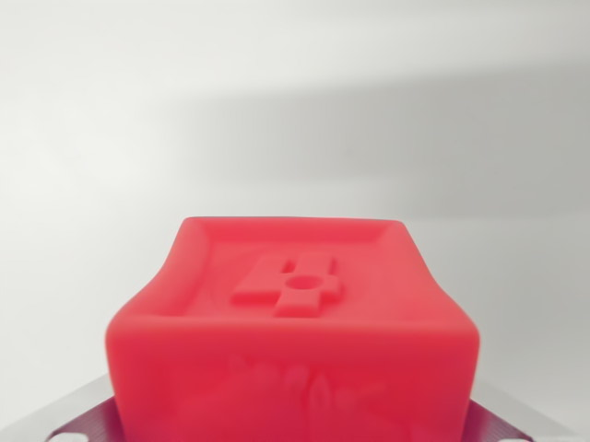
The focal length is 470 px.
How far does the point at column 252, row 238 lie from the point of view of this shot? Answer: 10.1cm.
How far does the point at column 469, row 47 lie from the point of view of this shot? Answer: 21.5cm.
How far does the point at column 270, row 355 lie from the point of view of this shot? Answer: 7.0cm.
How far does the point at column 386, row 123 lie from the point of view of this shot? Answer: 22.4cm.
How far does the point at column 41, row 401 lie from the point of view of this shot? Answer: 26.6cm.
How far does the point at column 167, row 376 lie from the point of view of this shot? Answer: 7.3cm.
